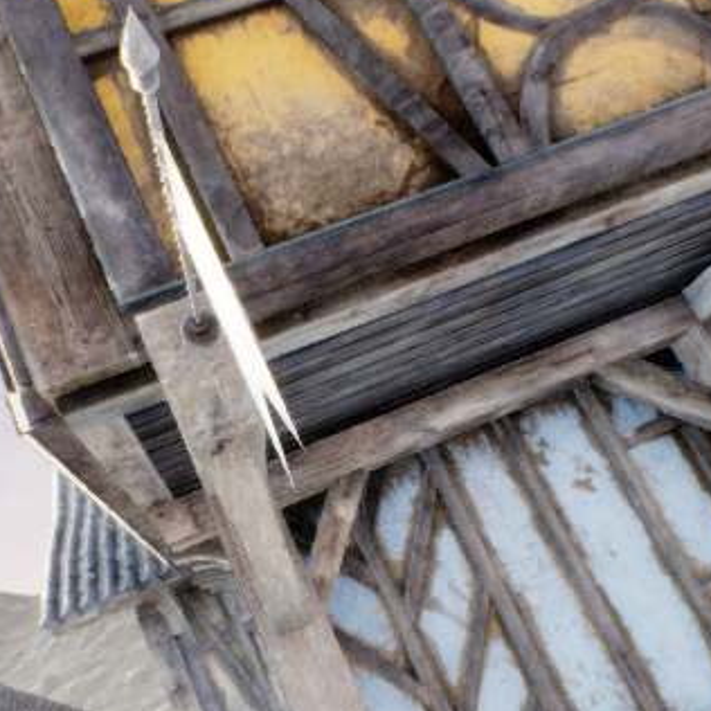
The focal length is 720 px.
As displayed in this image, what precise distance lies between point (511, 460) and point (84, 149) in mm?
2723

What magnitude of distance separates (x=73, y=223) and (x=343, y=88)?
957 mm

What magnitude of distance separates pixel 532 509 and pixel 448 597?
68 centimetres

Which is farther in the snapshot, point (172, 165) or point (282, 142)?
point (282, 142)

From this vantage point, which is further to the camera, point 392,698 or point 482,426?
point 482,426

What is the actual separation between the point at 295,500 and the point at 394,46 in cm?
209

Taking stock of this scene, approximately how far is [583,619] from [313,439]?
1712 mm

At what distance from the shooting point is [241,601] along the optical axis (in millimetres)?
6013

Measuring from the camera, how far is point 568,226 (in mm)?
2476

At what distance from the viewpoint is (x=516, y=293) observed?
2985mm

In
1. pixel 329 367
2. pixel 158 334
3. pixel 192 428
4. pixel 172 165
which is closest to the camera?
pixel 172 165

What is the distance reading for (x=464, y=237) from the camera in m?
2.36

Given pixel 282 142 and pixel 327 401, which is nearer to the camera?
pixel 282 142

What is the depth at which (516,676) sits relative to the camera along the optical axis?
3549 mm

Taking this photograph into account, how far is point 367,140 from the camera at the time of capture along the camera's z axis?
2396 mm

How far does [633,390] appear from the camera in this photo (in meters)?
3.97

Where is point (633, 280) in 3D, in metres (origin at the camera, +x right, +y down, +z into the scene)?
(1.28, -0.32, 3.57)

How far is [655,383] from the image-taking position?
394cm

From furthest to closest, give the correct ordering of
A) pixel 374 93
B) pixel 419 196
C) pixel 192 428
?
1. pixel 374 93
2. pixel 419 196
3. pixel 192 428

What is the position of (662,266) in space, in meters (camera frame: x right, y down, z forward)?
(1.42, -0.38, 3.58)

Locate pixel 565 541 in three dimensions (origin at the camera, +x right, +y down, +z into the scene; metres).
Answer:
(1.12, 1.01, 3.83)

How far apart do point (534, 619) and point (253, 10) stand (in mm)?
3026

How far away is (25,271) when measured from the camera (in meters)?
2.09
